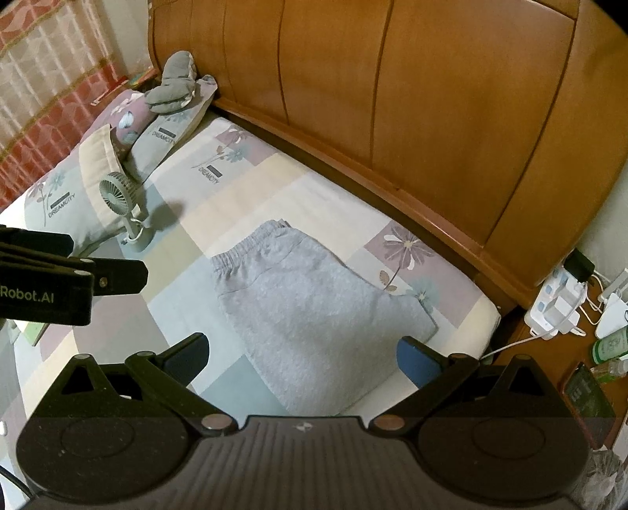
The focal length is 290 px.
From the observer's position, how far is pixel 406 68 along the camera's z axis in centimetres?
34.7

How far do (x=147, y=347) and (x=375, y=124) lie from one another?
0.63m

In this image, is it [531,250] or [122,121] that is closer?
[531,250]

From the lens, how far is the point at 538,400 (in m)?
0.05

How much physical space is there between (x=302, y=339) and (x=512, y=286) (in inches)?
14.81

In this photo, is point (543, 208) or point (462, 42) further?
point (543, 208)

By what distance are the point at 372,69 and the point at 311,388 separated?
1.759 feet

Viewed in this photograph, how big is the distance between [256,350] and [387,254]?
0.30 metres

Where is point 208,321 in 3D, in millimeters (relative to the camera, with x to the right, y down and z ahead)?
(-192, 100, 552)

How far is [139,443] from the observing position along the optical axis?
45 mm

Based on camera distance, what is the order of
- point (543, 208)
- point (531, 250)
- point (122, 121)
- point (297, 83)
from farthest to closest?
point (122, 121) > point (297, 83) > point (531, 250) > point (543, 208)

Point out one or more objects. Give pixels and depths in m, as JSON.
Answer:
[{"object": "pillows", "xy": [67, 196], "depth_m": 0.620}, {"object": "small green fan", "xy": [118, 196], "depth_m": 0.545}, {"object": "elastic waistband", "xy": [245, 245], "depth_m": 0.571}, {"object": "leg hems", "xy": [420, 318], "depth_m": 0.466}, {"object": "bedside table", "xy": [550, 353], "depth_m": 0.369}]

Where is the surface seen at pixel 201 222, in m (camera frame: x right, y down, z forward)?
(-0.253, -0.117, 0.673)

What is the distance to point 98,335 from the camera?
58.0 cm

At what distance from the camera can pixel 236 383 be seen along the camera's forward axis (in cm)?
48.7

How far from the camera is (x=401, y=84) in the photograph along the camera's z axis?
0.37m

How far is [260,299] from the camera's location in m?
0.53

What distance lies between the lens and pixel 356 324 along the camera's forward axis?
484mm
